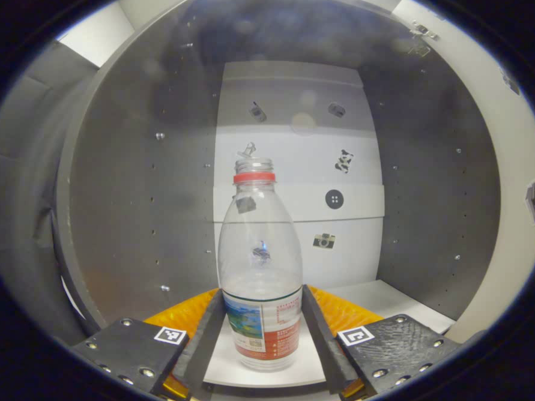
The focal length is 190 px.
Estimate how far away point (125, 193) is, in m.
0.118
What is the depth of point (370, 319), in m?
0.076
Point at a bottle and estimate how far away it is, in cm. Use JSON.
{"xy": [260, 256], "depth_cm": 11.2}
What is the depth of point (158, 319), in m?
0.080
